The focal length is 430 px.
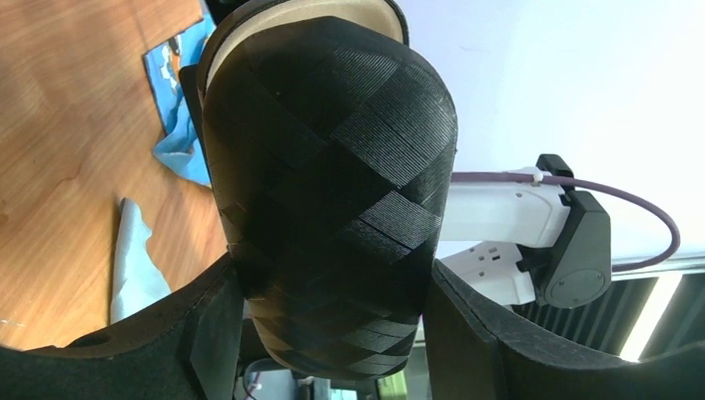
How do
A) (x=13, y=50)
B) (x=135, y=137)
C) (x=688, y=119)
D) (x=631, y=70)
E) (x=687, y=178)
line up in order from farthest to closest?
(x=687, y=178)
(x=688, y=119)
(x=631, y=70)
(x=135, y=137)
(x=13, y=50)

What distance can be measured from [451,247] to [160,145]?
0.609 meters

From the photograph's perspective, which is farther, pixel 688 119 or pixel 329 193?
pixel 688 119

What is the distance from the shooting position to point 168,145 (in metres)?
0.361

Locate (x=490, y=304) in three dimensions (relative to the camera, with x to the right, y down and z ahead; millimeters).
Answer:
(33, 25, 104)

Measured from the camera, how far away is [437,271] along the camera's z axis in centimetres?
13.2

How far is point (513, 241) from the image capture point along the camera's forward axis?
1.296 feet

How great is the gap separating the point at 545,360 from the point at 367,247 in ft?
0.157

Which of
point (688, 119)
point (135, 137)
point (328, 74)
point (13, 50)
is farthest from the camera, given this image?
point (688, 119)

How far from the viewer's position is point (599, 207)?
0.365 metres

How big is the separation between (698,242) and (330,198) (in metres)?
1.054

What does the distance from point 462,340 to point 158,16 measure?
1.306ft

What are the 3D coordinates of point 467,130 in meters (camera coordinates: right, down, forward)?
(0.186, -0.112, 0.705)

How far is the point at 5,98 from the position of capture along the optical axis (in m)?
0.191

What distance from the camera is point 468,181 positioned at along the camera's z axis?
1.257ft

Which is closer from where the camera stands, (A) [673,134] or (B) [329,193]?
(B) [329,193]

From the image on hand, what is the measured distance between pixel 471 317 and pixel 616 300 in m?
3.399

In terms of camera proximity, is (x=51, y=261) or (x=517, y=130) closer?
(x=51, y=261)

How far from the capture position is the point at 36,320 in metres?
0.195

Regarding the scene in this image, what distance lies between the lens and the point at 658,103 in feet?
2.265

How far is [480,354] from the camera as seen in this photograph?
0.090 m

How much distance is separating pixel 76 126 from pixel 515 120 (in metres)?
0.626

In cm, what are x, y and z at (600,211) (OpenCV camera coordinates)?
(20.6, 1.0, 36.1)
